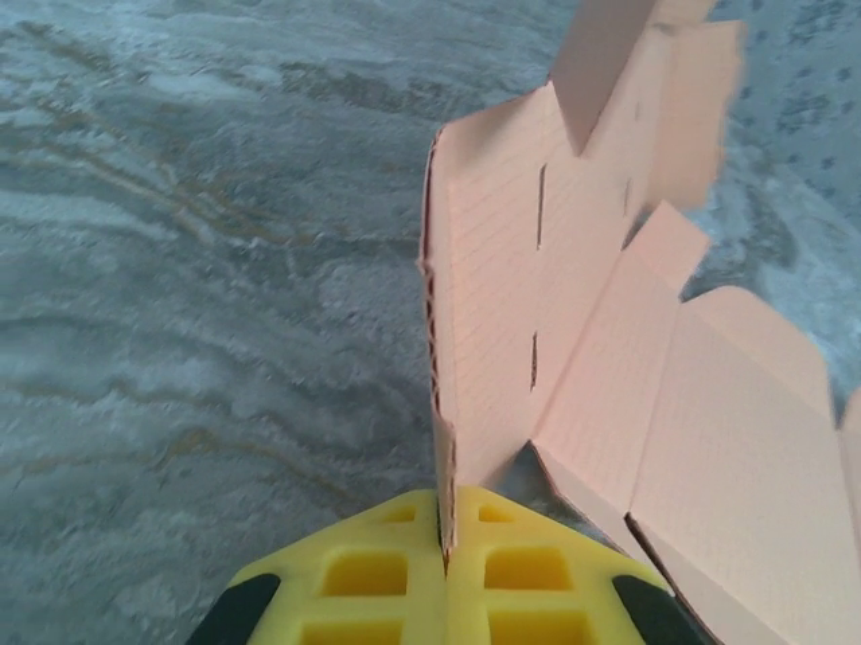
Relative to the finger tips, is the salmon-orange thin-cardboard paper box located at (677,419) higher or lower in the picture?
Higher

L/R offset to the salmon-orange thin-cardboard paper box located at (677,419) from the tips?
90mm right

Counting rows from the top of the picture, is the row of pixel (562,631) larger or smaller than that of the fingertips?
Larger

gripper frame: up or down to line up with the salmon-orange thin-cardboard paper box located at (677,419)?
Down

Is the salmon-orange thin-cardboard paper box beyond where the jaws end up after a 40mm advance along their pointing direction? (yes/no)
Yes

